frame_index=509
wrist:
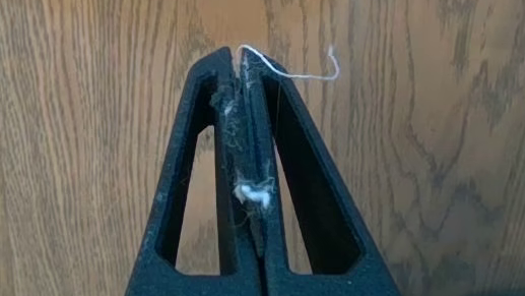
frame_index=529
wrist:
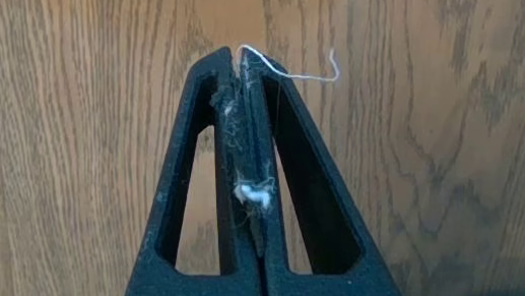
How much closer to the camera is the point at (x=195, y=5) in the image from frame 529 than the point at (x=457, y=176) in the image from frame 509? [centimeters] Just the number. 8.4
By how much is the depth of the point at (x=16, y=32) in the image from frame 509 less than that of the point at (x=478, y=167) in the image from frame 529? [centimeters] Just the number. 8.4
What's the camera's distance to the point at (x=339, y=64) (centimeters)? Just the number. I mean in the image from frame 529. 46.7
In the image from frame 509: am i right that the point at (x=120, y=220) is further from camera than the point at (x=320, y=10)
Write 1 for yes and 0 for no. 1
